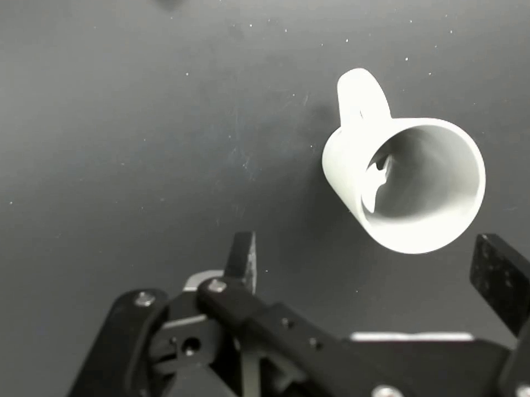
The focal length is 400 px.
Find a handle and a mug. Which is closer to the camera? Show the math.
Handle: pixel (362, 101), depth ≈ 26.2 cm
Mug: pixel (402, 163), depth ≈ 36.5 cm
Depths: 26.2 < 36.5
Closer: handle
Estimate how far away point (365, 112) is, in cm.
26.4
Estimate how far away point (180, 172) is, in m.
0.354
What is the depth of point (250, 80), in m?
0.343
